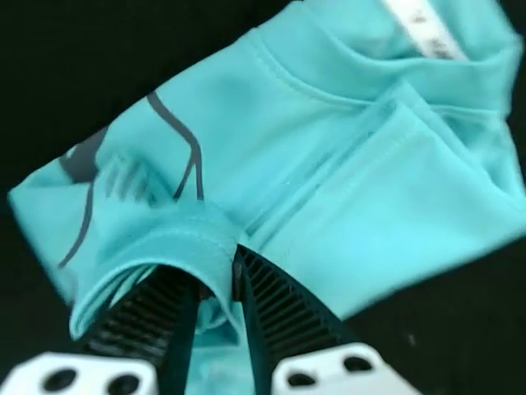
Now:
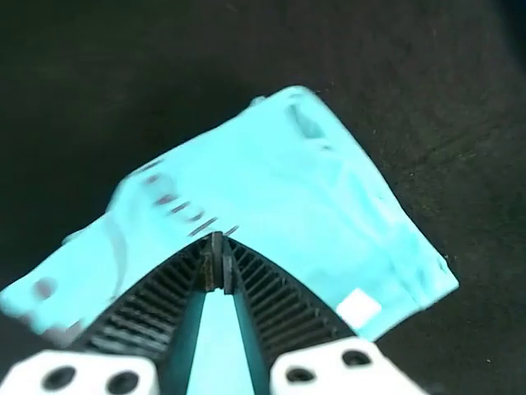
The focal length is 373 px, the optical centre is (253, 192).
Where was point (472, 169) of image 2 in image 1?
out of view
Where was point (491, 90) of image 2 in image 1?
out of view
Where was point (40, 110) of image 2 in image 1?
out of view
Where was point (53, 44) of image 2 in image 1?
out of view
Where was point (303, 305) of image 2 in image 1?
on the gripper
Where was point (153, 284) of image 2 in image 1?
on the gripper
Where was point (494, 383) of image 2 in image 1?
out of view
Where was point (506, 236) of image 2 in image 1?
out of view
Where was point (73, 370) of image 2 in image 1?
on the gripper
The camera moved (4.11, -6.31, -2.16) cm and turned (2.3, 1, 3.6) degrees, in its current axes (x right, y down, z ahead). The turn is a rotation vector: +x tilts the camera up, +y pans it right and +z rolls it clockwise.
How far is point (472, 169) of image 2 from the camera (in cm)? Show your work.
Match in image 1: out of view, so can't triangulate
Depth ≈ 17.1 cm
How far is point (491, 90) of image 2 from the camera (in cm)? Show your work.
Match in image 1: out of view, so can't triangulate
Depth ≈ 16.6 cm
